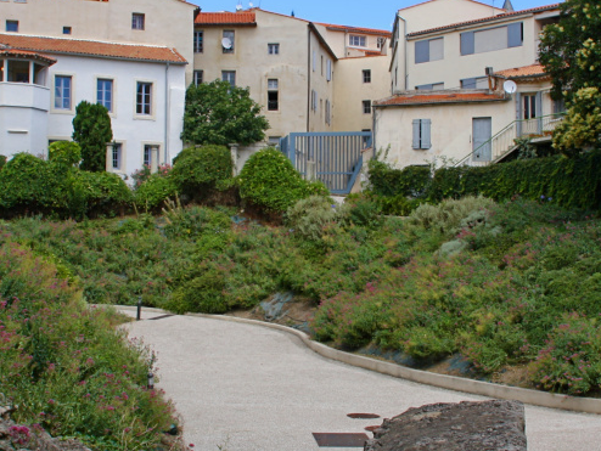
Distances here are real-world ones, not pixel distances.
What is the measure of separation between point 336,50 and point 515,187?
41.0 m

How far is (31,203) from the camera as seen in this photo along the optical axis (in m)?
33.1

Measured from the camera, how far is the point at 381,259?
74.0 ft

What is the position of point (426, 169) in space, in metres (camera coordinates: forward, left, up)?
(31.81, -4.87, 2.16)

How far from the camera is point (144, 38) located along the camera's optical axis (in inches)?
1827

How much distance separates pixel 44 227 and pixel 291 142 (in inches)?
514

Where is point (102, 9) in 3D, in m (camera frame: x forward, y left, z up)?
(45.76, 10.72, 11.80)

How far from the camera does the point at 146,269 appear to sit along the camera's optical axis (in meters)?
27.0

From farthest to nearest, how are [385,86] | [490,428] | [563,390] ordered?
[385,86], [563,390], [490,428]

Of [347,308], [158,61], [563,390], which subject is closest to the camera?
[563,390]

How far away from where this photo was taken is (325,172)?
38707 millimetres

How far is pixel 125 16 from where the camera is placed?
46.1 meters

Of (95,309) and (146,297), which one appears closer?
(95,309)

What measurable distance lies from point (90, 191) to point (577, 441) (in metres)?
27.0

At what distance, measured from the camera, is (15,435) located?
5779mm

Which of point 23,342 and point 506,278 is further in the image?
point 506,278

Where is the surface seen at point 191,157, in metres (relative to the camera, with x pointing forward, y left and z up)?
(34.27, 4.42, 2.79)

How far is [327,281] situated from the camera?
22150 millimetres

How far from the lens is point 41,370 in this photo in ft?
31.1

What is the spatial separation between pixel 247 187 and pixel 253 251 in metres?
5.79

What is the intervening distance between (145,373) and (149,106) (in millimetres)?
33601

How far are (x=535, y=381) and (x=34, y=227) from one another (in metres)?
21.5
